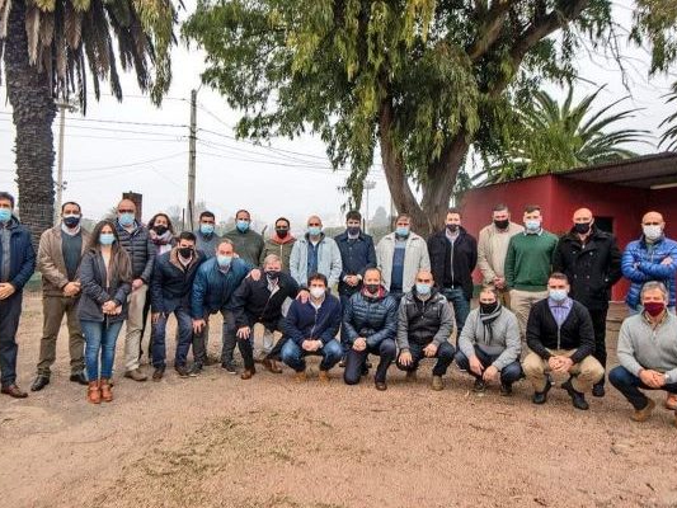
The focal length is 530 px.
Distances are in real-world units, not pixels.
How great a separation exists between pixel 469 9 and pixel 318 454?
31.1 ft

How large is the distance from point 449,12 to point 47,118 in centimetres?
914

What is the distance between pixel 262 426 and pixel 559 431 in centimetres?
236

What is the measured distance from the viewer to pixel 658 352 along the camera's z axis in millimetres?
4471

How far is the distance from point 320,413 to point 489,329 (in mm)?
1929

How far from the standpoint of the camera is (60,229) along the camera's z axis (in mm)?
5201

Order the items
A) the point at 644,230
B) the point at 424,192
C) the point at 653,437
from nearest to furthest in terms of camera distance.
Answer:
the point at 653,437, the point at 644,230, the point at 424,192

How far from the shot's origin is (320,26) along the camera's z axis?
777 centimetres

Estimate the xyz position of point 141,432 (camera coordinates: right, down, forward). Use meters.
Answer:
(-1.53, 1.39, 4.05)

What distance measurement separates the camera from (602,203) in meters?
12.9

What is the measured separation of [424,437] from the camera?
402 centimetres

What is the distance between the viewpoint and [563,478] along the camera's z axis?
337cm

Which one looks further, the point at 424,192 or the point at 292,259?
the point at 424,192

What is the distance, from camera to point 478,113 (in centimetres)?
973

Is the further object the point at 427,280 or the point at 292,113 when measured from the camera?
the point at 292,113

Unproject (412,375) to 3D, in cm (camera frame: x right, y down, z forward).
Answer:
(80, 132, 572)

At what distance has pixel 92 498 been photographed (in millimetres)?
3004

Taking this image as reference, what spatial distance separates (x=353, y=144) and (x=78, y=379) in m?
5.82

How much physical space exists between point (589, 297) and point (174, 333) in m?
5.87

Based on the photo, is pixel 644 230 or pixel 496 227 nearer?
pixel 644 230

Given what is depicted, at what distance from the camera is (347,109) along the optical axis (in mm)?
9935

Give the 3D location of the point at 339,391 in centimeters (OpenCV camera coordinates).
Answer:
(1, 137, 524)

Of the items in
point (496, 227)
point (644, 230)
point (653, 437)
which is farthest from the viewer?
point (496, 227)
